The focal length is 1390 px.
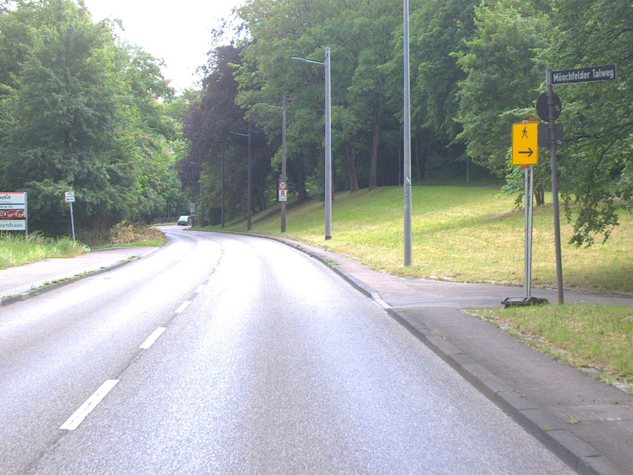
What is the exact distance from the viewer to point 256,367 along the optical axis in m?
14.3

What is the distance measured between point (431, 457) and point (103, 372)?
5690 millimetres

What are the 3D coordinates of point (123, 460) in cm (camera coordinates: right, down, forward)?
(-123, 141, 888)

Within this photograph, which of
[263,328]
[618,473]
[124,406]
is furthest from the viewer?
[263,328]

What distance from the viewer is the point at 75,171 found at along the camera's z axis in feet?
246

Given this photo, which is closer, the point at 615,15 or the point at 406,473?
the point at 406,473

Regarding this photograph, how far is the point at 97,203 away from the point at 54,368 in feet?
195

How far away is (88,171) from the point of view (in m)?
72.1

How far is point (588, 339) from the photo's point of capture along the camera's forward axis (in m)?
15.0

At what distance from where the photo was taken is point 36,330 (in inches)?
766

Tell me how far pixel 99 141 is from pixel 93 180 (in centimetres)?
273

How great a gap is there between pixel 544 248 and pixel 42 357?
23325mm

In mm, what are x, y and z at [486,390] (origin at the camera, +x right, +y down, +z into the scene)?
(1487, 1326, 12191)

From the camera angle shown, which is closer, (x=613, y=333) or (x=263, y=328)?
(x=613, y=333)

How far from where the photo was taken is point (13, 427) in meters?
10.2

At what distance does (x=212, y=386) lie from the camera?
12788mm

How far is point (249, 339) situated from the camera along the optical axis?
693 inches

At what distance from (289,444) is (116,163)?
217 feet

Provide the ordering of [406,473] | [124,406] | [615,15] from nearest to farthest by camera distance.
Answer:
1. [406,473]
2. [124,406]
3. [615,15]

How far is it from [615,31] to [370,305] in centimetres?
723

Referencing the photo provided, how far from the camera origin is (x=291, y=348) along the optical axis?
53.7 feet

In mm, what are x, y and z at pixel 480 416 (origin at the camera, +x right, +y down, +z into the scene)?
(1254, 1365, 10711)
